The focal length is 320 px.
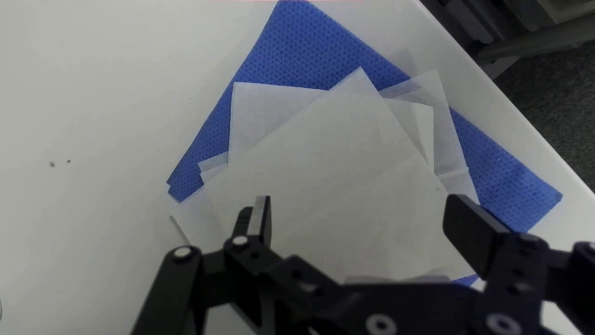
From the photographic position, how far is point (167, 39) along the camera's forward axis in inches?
10.11

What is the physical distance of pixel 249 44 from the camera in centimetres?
24.7

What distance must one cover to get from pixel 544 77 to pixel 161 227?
3.988 feet

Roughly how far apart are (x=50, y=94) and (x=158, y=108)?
105 mm

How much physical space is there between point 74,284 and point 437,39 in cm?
40.6

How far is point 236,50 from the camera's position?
25.0 cm

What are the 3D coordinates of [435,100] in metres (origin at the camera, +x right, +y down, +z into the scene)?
(0.102, -0.047, 0.228)

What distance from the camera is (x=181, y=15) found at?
0.822 feet

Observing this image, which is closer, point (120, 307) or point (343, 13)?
point (343, 13)

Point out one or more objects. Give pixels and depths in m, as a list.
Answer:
- folded blue cloth (297, 42): 0.235 m

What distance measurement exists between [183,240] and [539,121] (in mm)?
1199

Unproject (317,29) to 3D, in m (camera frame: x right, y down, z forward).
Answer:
(0.018, -0.099, 0.229)

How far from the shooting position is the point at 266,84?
24.2cm

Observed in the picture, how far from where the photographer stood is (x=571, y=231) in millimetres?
239

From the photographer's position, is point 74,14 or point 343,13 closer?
point 343,13

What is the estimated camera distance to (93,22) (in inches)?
10.37

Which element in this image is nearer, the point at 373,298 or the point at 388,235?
the point at 373,298

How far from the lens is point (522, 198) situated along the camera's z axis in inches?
9.19
